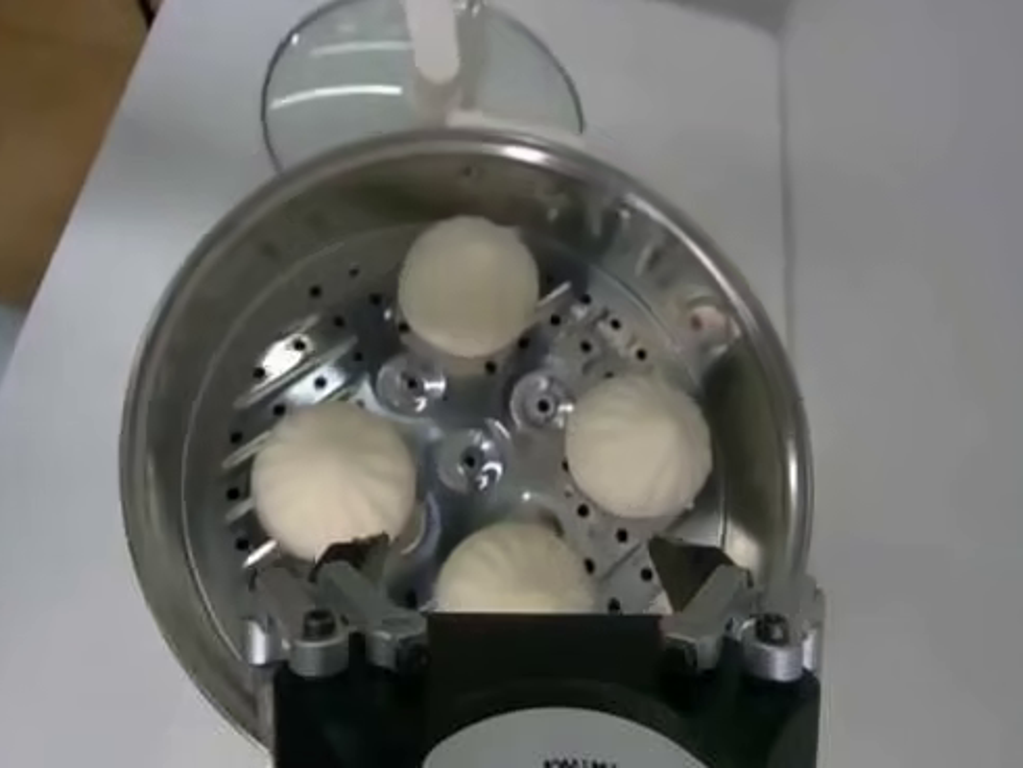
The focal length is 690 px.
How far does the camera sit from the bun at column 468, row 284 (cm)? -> 34.5 centimetres
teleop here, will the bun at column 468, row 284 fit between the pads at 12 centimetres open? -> yep
